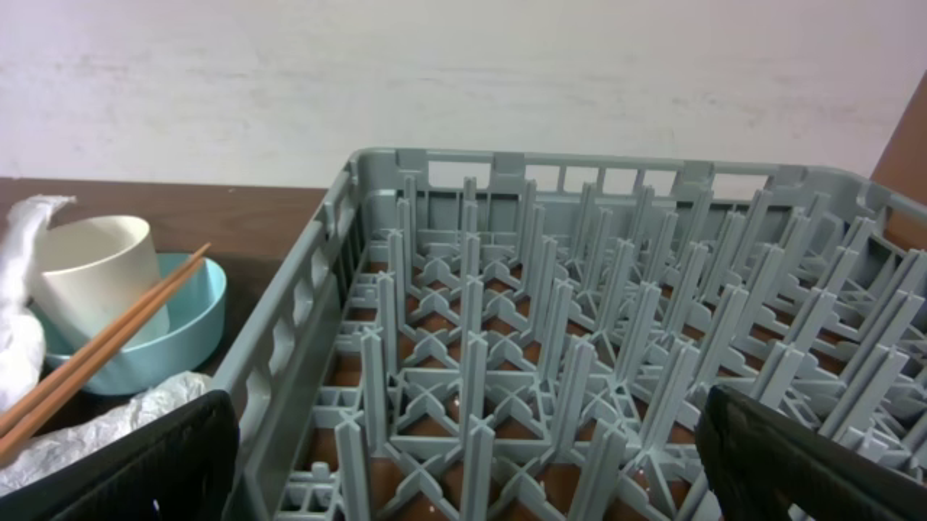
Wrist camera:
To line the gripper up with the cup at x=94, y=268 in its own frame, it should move 21 centimeters to the left and 5 centimeters down.
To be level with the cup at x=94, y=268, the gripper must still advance 17 centimeters.
